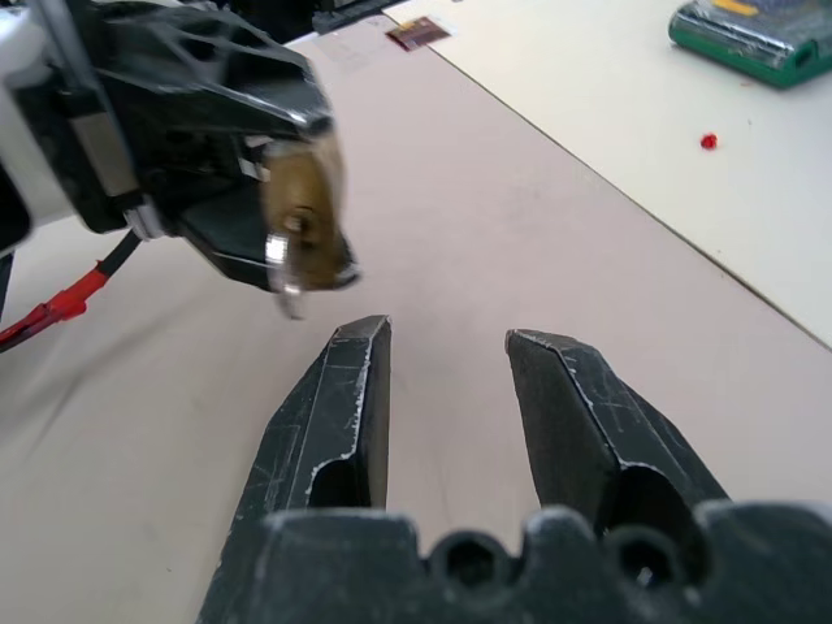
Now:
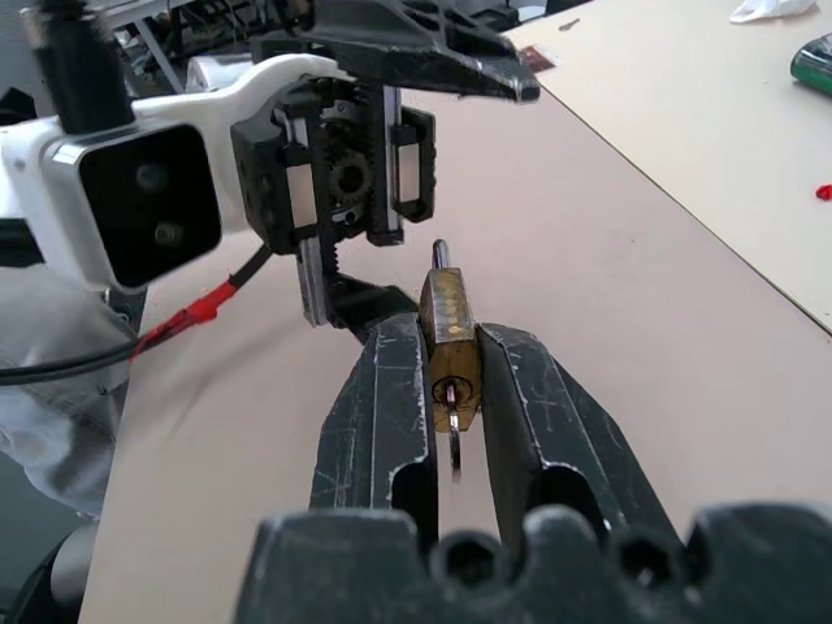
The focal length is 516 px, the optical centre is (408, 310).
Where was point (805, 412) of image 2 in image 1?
[707, 346]
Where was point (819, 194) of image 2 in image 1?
[703, 143]
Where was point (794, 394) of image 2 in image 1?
[697, 330]
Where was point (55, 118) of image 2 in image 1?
out of view
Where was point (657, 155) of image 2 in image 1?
[552, 114]
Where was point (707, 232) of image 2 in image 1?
[605, 183]
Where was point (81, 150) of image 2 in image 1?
out of view
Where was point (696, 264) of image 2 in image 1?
[596, 215]
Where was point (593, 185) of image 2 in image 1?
[492, 145]
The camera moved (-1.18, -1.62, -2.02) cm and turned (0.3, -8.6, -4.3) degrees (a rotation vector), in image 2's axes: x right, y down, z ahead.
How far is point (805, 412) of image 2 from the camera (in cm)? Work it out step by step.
Match in image 1: (707, 346)
Lens distortion: small
Without the rotation = (707, 346) rotated by (-0.3, 8.6, 4.3) degrees = (817, 381)
Parallax in y = 381 - 412 = -31 px
Pixels from centre = 381 - 310 = 71 px
Depth = (focal length * move down - pixels from centre * move ahead) / parallax = (516 * (-1.62) - 71 * (-2.02)) / (-31) = (-835.92 - (-143.42)) / (-31) = -692.5 / (-31) = 22.3 cm
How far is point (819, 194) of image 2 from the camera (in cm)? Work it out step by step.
Match in image 1: (703, 143)
Lens distortion: small
Without the rotation = (703, 143) rotated by (-0.3, 8.6, 4.3) degrees = (829, 156)
Parallax in y = 156 - 194 = -38 px
Pixels from centre = 156 - 310 = -154 px
Depth = (focal length * move down - pixels from centre * move ahead) / parallax = (516 * (-1.62) - (-154) * (-2.02)) / (-38) = (-835.92 - 311.08) / (-38) = -1147 / (-38) = 30.2 cm
